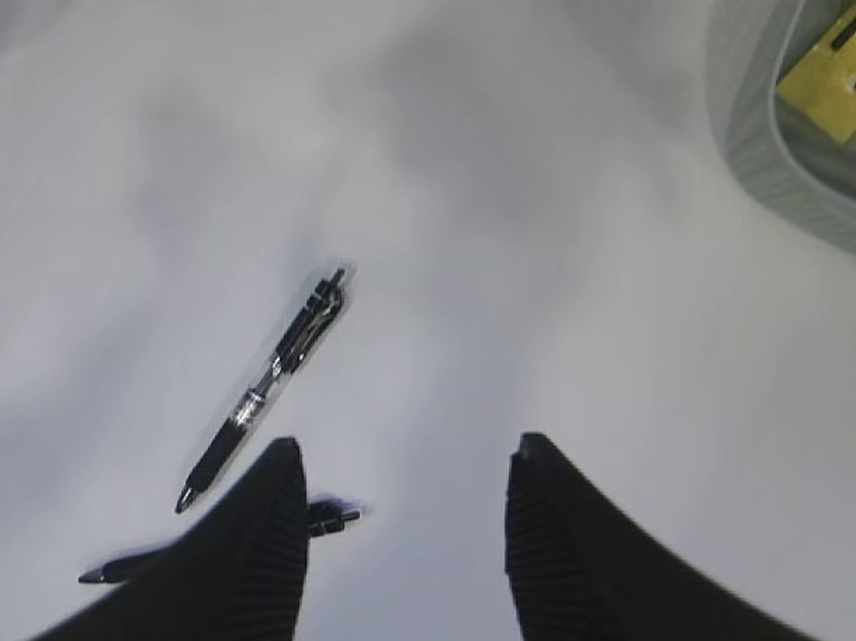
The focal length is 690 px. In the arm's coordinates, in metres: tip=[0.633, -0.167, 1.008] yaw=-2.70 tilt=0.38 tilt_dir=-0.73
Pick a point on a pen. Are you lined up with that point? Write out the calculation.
Pen: pixel (323, 305)
Spot straight below the gripper: (463, 329)
Offset right in the picture ≈ -0.066 m
Offset up in the picture ≈ 0.012 m
Picture right, in the arm's axes = (cos(yaw), sin(yaw)) = (cos(-2.70), sin(-2.70)) = (-0.904, -0.427)
Picture up, in the arm's axes = (-sin(yaw), cos(yaw)) = (0.427, -0.904)
Move = offset right · picture right + offset up · picture up = -0.066 · (-0.904, -0.427) + 0.012 · (0.427, -0.904) = (0.065, 0.017) m
New position = tip + move = (0.633, -0.167) + (0.065, 0.017) = (0.698, -0.150) m
Length of the move = √(0.065² + 0.017²) = 0.067 m
Lined up (within 0.02 m)? 0.067 ≥ 0.02, so no
